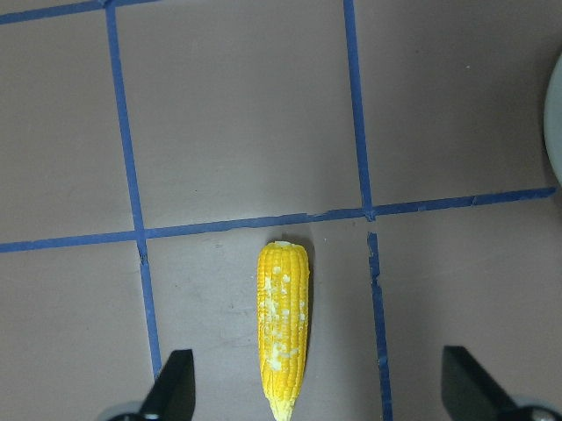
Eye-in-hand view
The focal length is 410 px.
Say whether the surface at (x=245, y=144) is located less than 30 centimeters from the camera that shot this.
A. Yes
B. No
B.
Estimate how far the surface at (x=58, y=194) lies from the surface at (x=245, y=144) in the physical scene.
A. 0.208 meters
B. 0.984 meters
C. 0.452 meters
A.
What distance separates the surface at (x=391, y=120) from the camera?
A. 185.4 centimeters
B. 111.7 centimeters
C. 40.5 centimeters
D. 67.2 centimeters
C.
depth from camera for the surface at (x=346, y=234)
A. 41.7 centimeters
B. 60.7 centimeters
A.
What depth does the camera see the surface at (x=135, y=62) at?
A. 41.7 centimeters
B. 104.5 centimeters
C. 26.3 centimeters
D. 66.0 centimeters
A.
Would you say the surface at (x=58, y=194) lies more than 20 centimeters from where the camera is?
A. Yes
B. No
A.
